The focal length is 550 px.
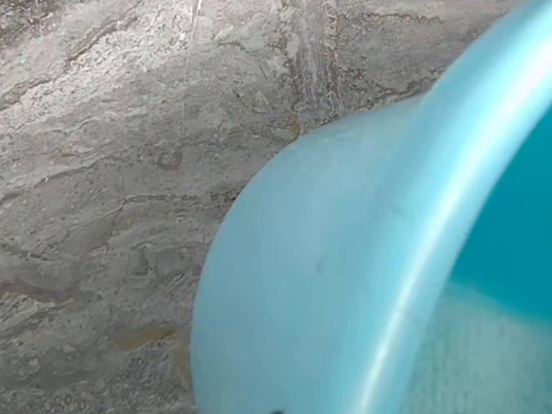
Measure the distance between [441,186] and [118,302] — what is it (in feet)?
0.767

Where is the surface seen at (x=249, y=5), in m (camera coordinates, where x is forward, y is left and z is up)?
(0.309, 0.015, 0.109)

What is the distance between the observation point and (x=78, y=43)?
0.304 meters

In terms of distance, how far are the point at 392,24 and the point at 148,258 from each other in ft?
0.599

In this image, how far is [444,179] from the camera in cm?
6.9

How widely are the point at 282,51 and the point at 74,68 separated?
0.112 meters

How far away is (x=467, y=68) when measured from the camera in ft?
0.241

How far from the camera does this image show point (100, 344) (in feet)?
0.900

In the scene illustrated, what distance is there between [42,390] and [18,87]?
0.464ft

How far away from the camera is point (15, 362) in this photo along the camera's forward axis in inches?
10.73

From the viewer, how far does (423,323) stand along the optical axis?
0.069 metres

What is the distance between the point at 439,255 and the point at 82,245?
0.803 ft

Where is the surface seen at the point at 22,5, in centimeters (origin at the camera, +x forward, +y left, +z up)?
(30.9, 13.8, 10.5)

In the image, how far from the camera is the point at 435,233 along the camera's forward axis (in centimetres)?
6.9

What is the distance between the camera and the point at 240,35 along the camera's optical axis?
1.001 feet

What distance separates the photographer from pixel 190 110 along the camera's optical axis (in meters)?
0.297

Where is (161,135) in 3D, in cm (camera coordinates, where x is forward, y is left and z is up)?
(29.5, 5.9, 3.7)
